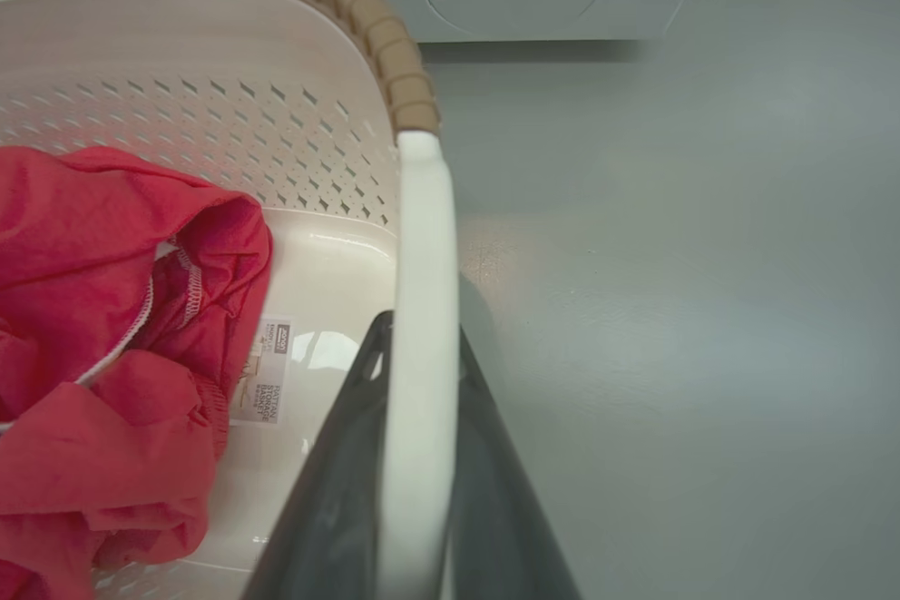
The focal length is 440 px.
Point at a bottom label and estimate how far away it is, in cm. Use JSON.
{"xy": [265, 372], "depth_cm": 22.4}
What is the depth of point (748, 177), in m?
0.223
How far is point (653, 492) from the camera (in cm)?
19.8
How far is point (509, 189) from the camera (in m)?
0.220
